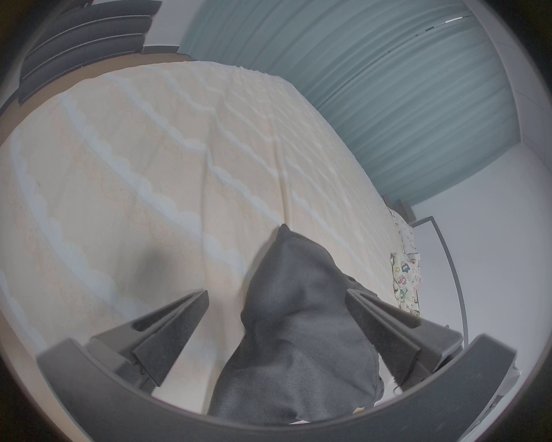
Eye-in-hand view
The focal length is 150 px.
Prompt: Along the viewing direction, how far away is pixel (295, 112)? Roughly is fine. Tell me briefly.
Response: Pixel (295, 112) sits 0.47 m from the camera.

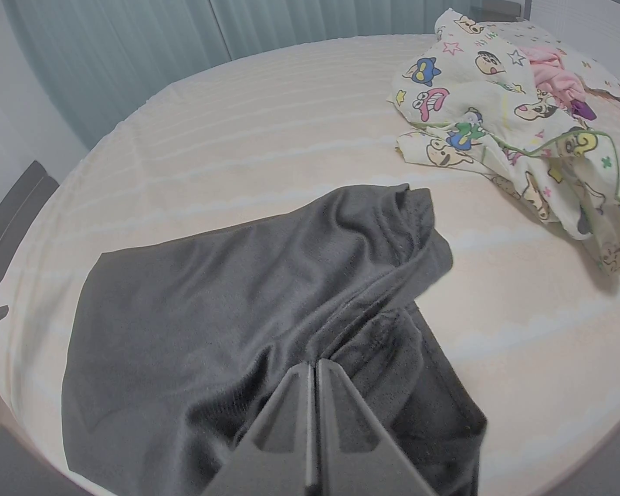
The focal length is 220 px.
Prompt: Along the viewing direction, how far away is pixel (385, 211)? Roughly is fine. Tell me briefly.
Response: Pixel (385, 211) sits 0.15 m from the camera.

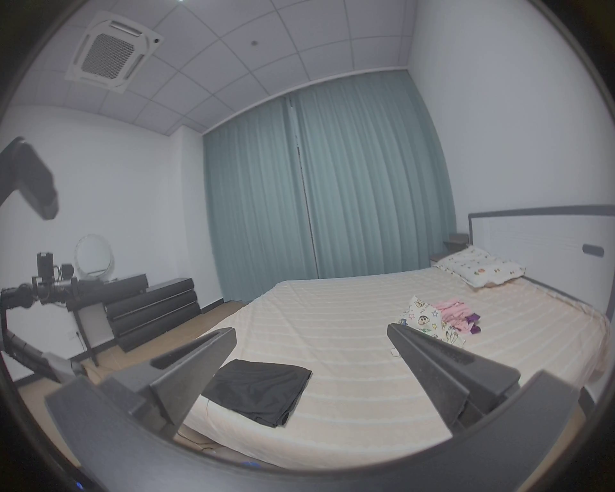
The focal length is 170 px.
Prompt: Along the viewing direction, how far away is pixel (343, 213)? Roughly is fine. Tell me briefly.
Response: Pixel (343, 213) sits 1.83 m from the camera.

